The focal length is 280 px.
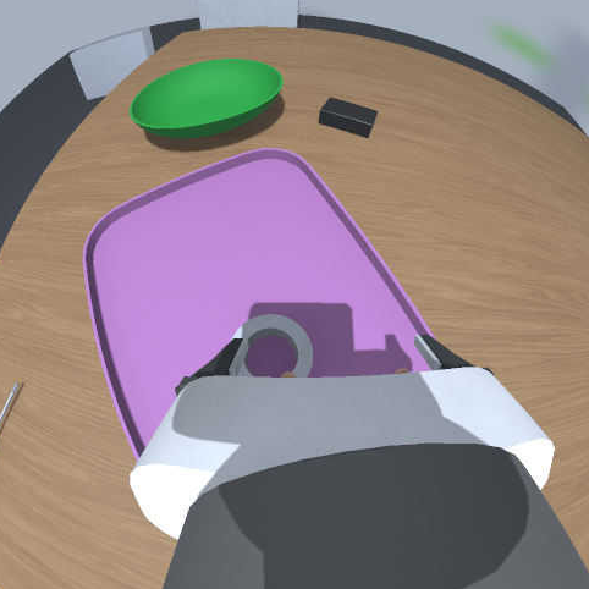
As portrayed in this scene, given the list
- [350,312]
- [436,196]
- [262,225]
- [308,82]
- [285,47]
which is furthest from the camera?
[285,47]

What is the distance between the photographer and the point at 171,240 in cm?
20.9

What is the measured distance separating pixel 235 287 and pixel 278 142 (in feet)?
0.548

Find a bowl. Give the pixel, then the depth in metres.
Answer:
[205, 98], 0.292 metres

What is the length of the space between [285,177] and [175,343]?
166mm

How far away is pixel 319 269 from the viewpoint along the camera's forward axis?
20.4 cm

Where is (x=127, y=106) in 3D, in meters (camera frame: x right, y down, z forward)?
(-0.246, -0.269, 0.298)

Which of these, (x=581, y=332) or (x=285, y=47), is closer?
(x=581, y=332)

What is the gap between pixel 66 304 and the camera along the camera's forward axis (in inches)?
7.33

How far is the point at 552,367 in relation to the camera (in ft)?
0.595

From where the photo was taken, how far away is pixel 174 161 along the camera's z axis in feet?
0.813

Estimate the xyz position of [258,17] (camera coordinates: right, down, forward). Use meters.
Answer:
(-0.335, -2.292, 1.536)

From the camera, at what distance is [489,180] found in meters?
0.267

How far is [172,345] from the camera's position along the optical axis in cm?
17.8

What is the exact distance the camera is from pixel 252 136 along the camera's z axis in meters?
0.265

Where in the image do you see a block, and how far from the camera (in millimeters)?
(347,116), 258 millimeters

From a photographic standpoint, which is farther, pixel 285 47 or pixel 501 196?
pixel 285 47

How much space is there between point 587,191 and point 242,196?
62.1cm

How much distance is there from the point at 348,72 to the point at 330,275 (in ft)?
1.221

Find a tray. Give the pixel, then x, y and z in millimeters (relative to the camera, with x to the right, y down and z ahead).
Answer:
(235,271), at (-43, -16, 200)
